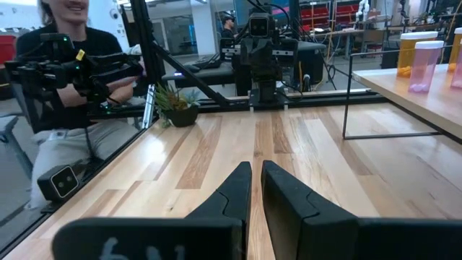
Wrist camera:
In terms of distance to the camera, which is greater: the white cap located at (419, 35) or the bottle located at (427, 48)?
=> the white cap
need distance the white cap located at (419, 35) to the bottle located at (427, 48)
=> Looks like 9.6 cm.
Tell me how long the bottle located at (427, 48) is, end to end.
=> About 6.1 cm, I think.
